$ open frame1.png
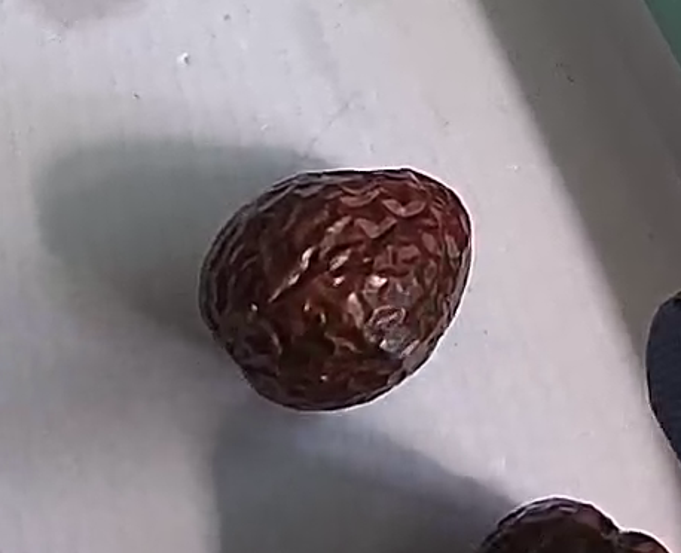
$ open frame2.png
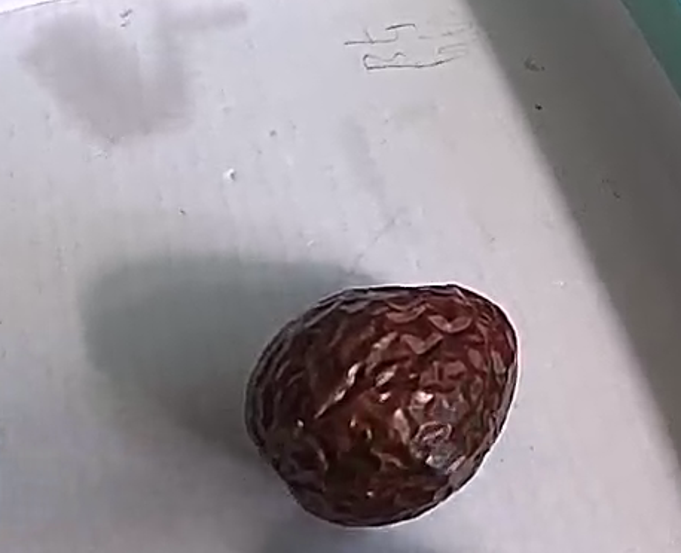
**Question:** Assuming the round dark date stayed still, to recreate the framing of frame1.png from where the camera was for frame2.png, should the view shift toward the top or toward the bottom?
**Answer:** toward the bottom

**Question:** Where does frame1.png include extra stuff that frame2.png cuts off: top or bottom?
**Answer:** bottom

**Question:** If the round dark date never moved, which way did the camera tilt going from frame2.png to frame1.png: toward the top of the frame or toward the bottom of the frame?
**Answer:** toward the bottom of the frame

